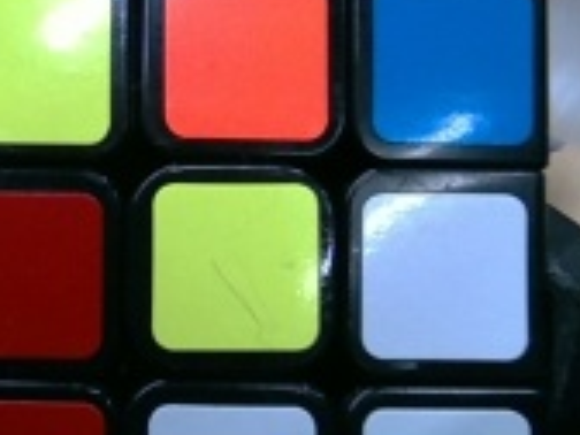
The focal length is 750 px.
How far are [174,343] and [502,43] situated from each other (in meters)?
0.044

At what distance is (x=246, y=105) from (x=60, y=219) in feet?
0.072

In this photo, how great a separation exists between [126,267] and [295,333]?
0.059 feet

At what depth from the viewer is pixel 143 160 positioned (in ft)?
0.250

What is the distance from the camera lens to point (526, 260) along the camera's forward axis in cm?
8.0

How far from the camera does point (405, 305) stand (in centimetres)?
7.8

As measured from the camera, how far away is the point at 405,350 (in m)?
0.078

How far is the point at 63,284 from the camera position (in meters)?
0.072

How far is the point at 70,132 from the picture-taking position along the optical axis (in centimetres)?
7.3

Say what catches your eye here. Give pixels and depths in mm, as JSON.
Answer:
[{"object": "cube", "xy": [233, 277], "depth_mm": 75}]

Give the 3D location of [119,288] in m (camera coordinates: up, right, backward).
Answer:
(-0.007, -0.017, -0.073)

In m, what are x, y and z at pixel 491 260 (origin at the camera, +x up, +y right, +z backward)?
(-0.004, 0.019, -0.080)

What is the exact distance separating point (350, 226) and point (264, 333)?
1.4 centimetres

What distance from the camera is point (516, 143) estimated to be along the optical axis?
81 mm

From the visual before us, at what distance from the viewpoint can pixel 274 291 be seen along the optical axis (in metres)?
0.076
